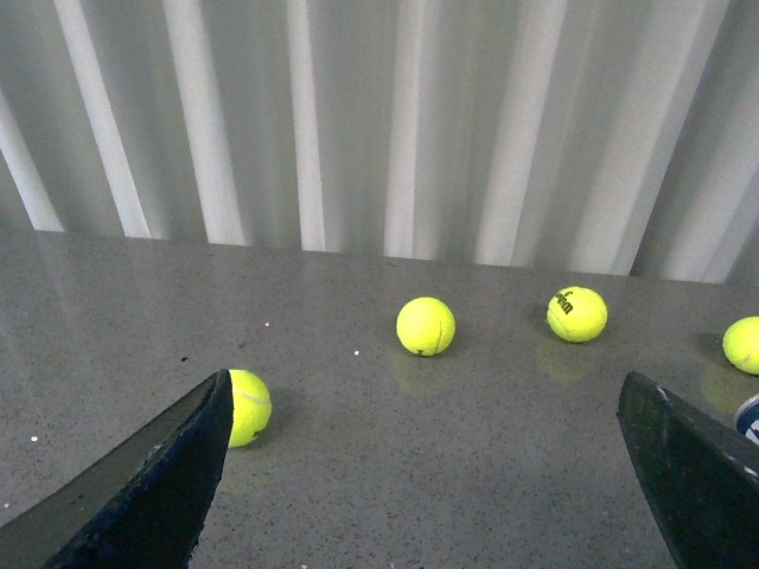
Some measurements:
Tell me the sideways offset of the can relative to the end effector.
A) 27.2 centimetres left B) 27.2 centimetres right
B) 27.2 centimetres right

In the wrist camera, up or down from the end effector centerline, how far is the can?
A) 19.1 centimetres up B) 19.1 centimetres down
B) 19.1 centimetres down

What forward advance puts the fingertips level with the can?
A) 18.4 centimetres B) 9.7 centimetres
A) 18.4 centimetres

